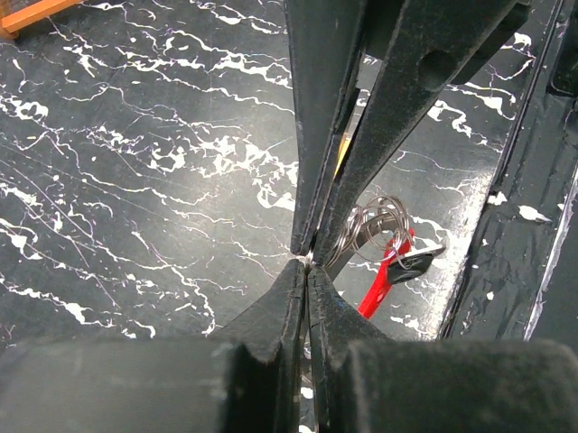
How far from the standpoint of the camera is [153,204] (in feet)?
1.412

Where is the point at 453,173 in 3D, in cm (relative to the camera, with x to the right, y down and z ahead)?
(16.6, -4.3, 38.4)

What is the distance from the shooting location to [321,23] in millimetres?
85

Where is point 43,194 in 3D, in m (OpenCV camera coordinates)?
(-0.277, -0.025, 0.456)

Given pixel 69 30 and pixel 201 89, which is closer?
pixel 201 89

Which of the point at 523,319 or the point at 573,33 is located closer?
the point at 523,319

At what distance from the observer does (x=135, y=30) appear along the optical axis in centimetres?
48.7

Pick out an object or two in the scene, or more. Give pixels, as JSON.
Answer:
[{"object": "keyring", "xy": [377, 219]}]

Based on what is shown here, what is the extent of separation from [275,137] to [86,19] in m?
0.300

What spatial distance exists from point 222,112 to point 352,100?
362 mm

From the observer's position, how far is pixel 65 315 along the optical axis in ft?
1.374

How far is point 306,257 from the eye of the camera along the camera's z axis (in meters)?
0.138

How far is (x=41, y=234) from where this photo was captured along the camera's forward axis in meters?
0.445

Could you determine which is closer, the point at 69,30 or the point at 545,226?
the point at 545,226

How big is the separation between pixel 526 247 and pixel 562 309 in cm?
6.3

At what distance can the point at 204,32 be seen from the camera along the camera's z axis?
469 mm

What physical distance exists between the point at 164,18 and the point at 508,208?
0.449m

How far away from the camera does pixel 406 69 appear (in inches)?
3.39
